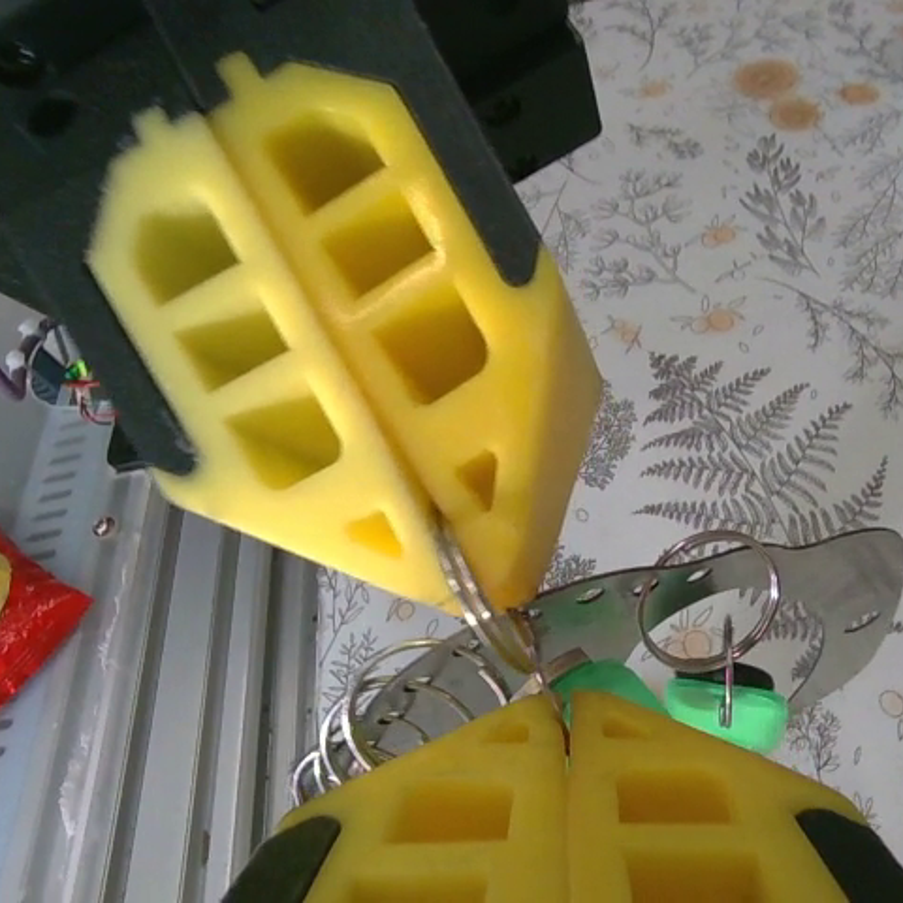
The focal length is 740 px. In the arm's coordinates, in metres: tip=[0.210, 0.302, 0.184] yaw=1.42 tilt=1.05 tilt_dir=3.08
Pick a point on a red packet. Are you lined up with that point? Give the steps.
Red packet: pixel (44, 610)
Where the gripper would land, going straight down: (637, 861)
Error right in the picture ≈ -0.238 m
Error up in the picture ≈ 0.095 m
Picture right, in the arm's axes = (cos(yaw), sin(yaw)) = (cos(1.42), sin(1.42)) = (0.150, 0.989)
Picture up, in the arm's axes = (-sin(yaw), cos(yaw)) = (-0.989, 0.150)
Move = error right · picture right + error up · picture up = -0.238 · (0.150, 0.989) + 0.095 · (-0.989, 0.150) = (-0.130, -0.221) m
New position = tip + move = (0.210, 0.302) + (-0.130, -0.221) = (0.080, 0.081) m
Distance to move = √((-0.130)² + (-0.221)²) = 0.256 m
Lined up (within 0.02 m)? 0.256 ≥ 0.02, so no
